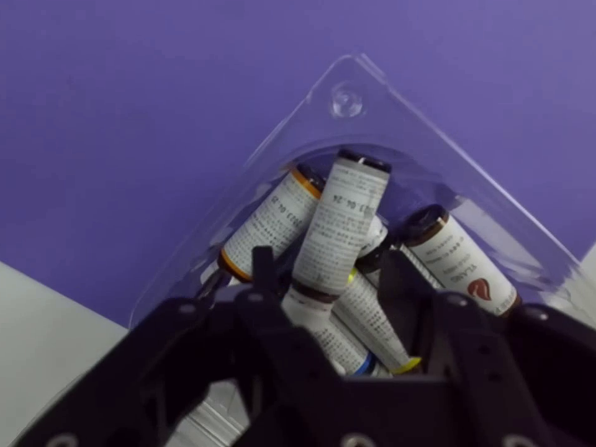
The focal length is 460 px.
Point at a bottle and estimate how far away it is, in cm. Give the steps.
Pixel: (334, 241)
Endpoints: (312, 299), (366, 157)
Span in pixels = sqrt((366 - 312)^2 + (299 - 157)^2) = 152 px
Real span ≈ 6.6 cm
Depth = focal length * real span / span in pixels = 460 * 6.6 / 152 = 20.0 cm
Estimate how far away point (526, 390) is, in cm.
8.6
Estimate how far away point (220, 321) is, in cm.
12.3
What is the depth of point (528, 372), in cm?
11.7
